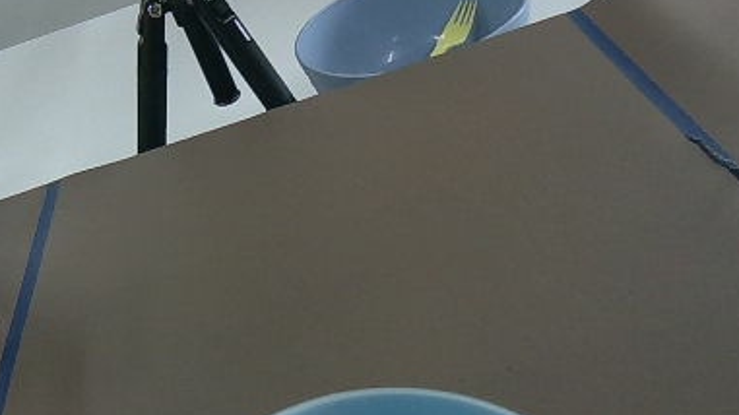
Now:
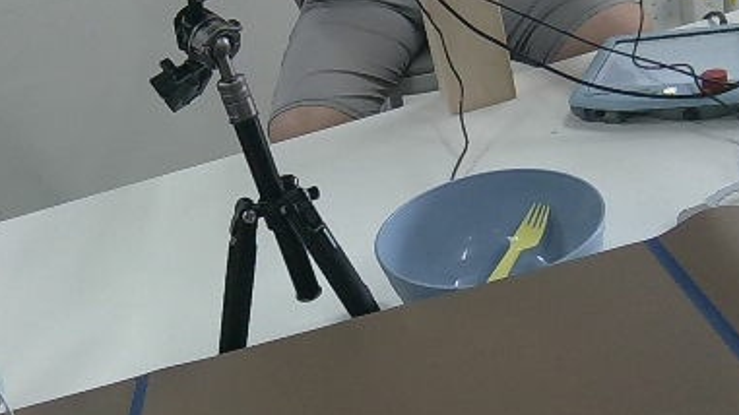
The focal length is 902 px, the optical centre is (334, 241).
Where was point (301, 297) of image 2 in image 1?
[219, 102]
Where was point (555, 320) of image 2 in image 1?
[473, 91]
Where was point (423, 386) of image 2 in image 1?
[338, 161]
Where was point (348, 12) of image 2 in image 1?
out of view
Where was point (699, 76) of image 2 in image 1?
out of view
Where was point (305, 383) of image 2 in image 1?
[219, 170]
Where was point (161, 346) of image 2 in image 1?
hidden
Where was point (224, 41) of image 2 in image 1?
out of view
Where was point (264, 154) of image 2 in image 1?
out of view
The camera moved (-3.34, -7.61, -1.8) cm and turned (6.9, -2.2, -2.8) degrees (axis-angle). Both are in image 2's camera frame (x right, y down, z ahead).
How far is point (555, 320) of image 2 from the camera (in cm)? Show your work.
Same point in image 1: (473, 91)
Lens distortion: small
Without the rotation = (473, 91) rotated by (-6.9, 2.2, 2.8) degrees = (511, 208)
Disparity in y = 208 − 320 = -112 px
Pixels from centre = 208 − 241 = -33 px
Depth = (focal length × move down − pixels from centre × move ahead) / disparity = (902 × (-7.61) − (-33) × (-1.8)) / (-112) = (-6864.22 − 59.4) / (-112) = -6923.62 / (-112) = 61.8 cm
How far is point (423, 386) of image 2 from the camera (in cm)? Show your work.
Same point in image 1: (338, 161)
Lens distortion: small
Without the rotation = (338, 161) rotated by (-6.9, 2.2, 2.8) degrees = (374, 271)
Disparity in y = 271 − 386 = -115 px
Pixels from centre = 271 − 241 = 30 px
Depth = (focal length × move down − pixels from centre × move ahead) / disparity = (902 × (-7.61) − 30 × (-1.8)) / (-115) = (-6864.22 − (-54)) / (-115) = -6810.22 / (-115) = 59.2 cm
